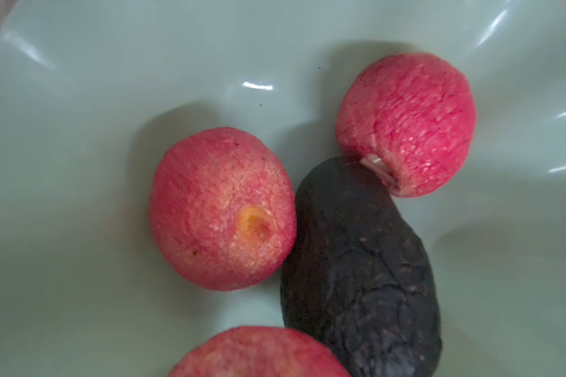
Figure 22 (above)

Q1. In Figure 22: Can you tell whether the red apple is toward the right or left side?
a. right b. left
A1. a. right

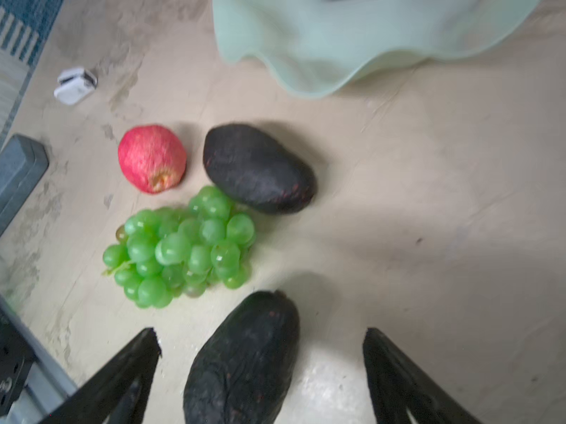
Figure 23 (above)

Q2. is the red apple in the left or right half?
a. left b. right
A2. a. left

